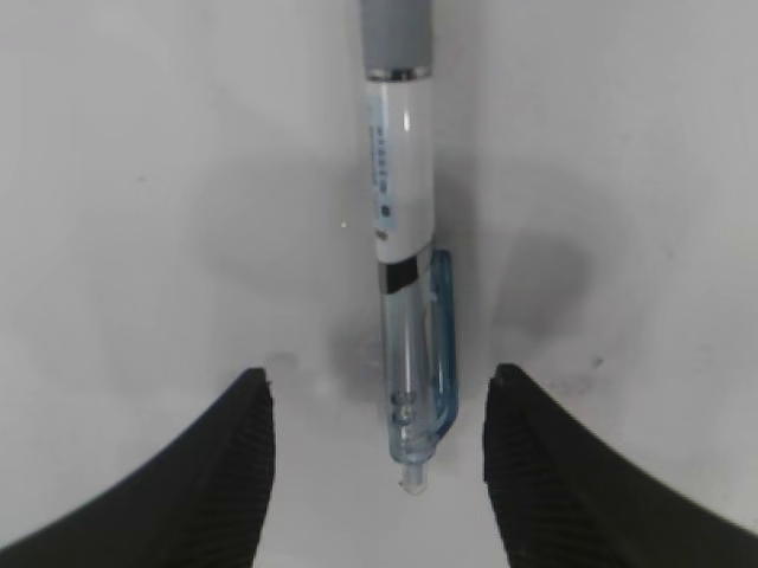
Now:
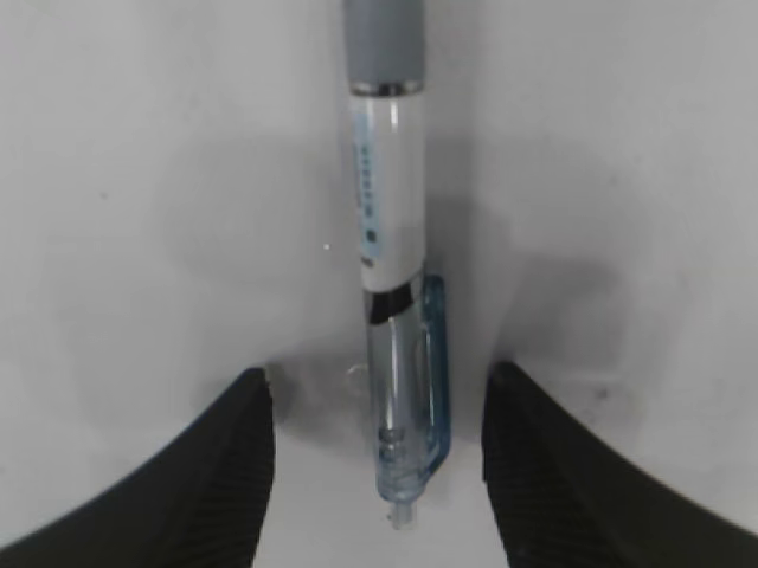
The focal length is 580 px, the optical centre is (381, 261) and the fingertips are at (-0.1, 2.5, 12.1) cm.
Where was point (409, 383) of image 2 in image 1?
[419, 350]
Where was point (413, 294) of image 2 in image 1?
[423, 265]
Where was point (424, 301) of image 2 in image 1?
[433, 272]
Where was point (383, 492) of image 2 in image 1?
[395, 455]
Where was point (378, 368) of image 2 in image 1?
[391, 336]
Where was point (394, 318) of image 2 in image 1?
[406, 289]
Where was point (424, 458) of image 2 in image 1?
[434, 422]
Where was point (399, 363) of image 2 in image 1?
[411, 331]
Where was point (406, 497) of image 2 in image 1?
[417, 459]
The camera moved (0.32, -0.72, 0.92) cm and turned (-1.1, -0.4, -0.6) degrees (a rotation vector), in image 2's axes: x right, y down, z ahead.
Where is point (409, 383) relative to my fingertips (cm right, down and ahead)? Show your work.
In image 1: (419, 350)
Lens distortion: small
Corrected for the turn = (419, 350) rotated by (1.1, 0.4, 0.6) degrees = (422, 339)
Disparity in y = 339 - 383 = -44 px
Pixels from centre = 339 - 261 = 78 px
Depth = (focal length · move down - pixels from centre · move ahead) / disparity = (580 · (-0.72) - 78 · 0.92) / (-44) = (-417.6 - 71.76) / (-44) = -489.36 / (-44) = 11.1 cm
Right of the camera = (x - centre x) · depth / focal length = (409 - 381) · 11.1 / 580 = 0.5 cm
Down from the camera = (y - centre y) · depth / focal length = (383 - 261) · 11.1 / 580 = 2.3 cm
Offset = (right, down, depth) - fingertips = (0.5, 2.3, 11.1) - (-0.1, 2.5, 12.1) = (0.6, -0.2, -1.0) cm
Would the fingertips close on that exact spot? yes
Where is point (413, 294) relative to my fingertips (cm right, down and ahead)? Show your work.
In image 1: (423, 265)
Lens distortion: small
Corrected for the turn = (423, 265) rotated by (1.1, 0.4, 0.6) degrees = (427, 254)
Disparity in y = 254 - 294 = -40 px
Pixels from centre = 254 - 261 = -7 px
Depth = (focal length · move down - pixels from centre · move ahead) / disparity = (580 · (-0.72) - (-7) · 0.92) / (-40) = (-417.6 - (-6.44)) / (-40) = -411.16 / (-40) = 10.3 cm
Right of the camera = (x - centre x) · depth / focal length = (413 - 381) · 10.3 / 580 = 0.6 cm
Down from the camera = (y - centre y) · depth / focal length = (294 - 261) · 10.3 / 580 = 0.6 cm
Offset = (right, down, depth) - fingertips = (0.6, 0.6, 10.3) - (-0.1, 2.5, 12.1) = (0.7, -1.9, -1.8) cm
Would the fingertips close on that exact spot? no
